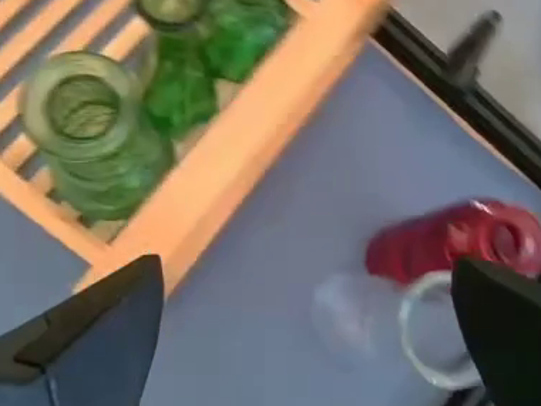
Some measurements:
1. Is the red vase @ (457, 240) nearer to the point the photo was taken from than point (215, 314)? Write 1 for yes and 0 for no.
1
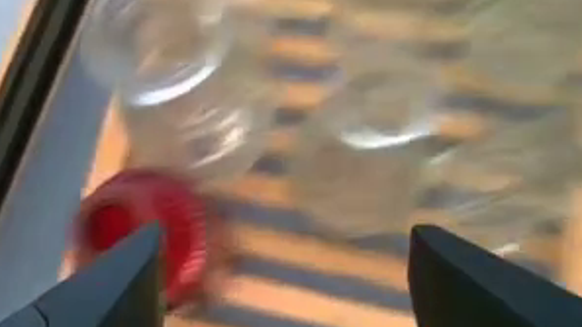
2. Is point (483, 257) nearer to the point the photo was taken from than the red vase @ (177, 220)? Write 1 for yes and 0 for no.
1
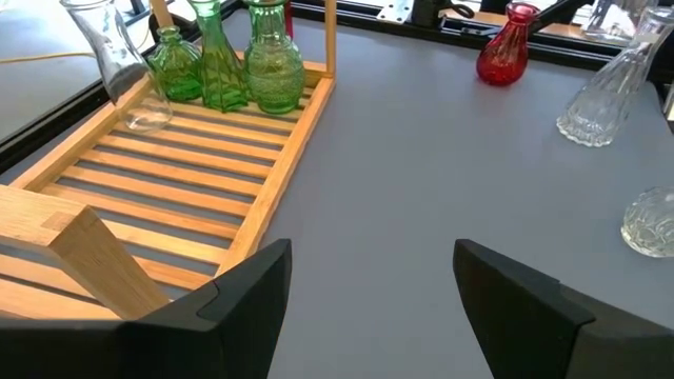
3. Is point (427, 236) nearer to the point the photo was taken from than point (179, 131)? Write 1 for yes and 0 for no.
1
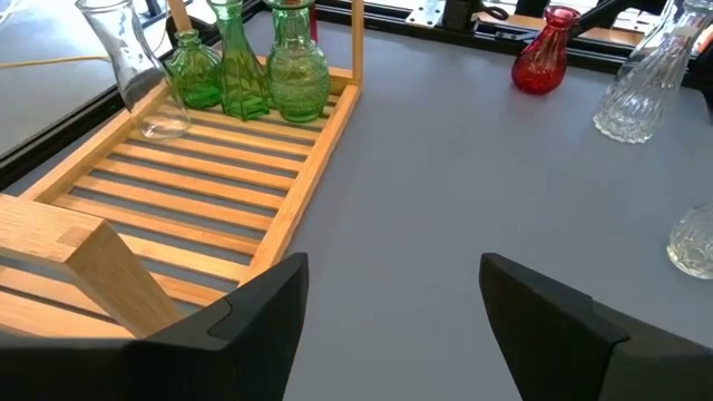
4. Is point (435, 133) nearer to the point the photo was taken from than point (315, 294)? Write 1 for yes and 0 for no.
0
